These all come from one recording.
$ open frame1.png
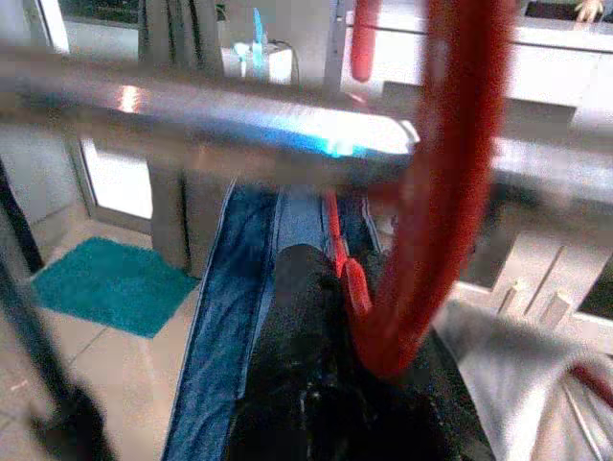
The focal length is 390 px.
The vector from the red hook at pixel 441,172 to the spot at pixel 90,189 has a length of 64 inches.
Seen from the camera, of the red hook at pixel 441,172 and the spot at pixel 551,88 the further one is the spot at pixel 551,88.
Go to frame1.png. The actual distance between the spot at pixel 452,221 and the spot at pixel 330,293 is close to 1 inch.
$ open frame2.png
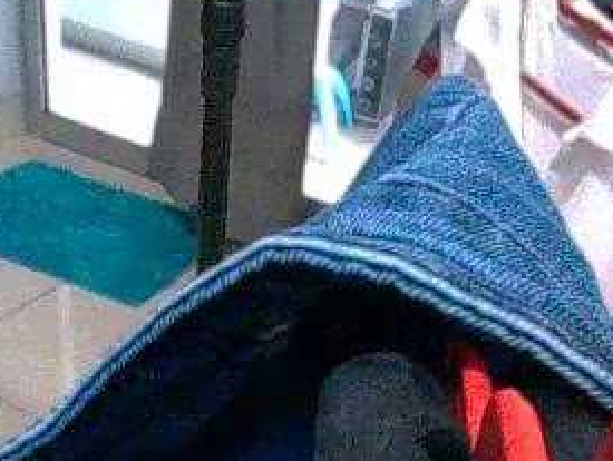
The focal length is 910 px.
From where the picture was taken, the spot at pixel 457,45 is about 25 inches away.
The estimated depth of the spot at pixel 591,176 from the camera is 19 inches.
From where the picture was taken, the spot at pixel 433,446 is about 3 inches away.
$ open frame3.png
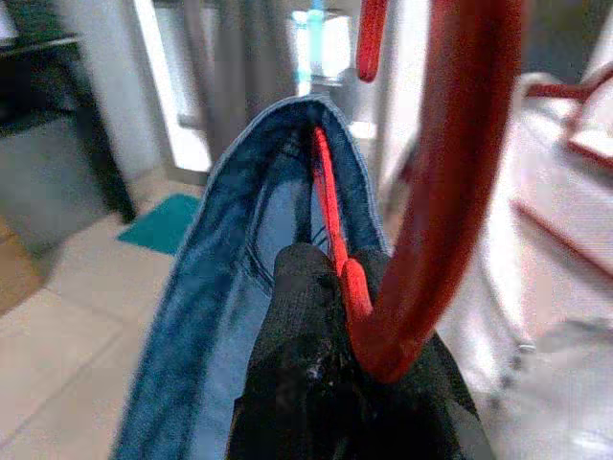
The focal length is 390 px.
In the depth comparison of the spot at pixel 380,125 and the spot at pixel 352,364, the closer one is the spot at pixel 352,364.
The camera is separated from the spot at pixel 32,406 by 35 inches.
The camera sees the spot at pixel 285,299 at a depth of 3 inches.
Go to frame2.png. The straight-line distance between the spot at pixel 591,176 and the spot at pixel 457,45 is 7 inches.
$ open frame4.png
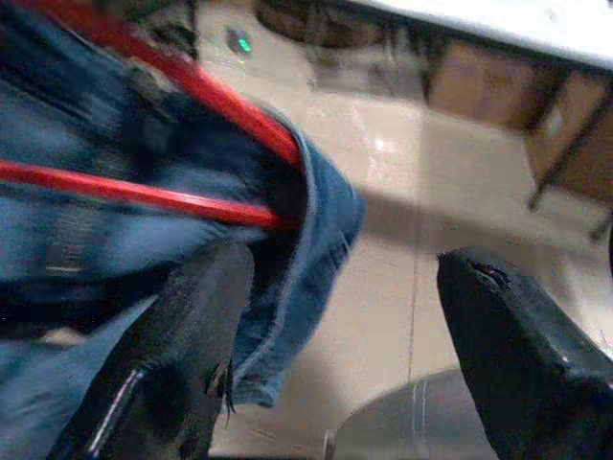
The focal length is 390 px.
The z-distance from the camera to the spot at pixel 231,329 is 3 inches.
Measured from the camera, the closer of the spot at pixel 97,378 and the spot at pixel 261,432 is the spot at pixel 97,378.
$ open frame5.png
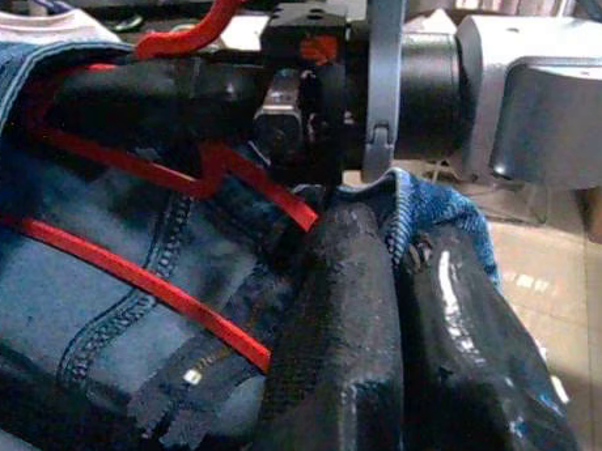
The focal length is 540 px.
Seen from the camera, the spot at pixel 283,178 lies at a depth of 7 inches.
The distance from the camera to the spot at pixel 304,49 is 7 inches.
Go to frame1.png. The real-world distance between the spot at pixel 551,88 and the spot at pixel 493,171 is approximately 19 inches.
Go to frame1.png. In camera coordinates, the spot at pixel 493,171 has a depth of 3 inches.
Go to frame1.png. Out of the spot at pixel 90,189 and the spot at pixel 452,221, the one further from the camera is the spot at pixel 90,189.
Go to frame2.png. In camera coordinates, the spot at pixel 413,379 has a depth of 3 inches.
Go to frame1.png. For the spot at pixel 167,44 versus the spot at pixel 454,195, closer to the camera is the spot at pixel 454,195.
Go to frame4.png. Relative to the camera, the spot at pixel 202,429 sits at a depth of 3 inches.
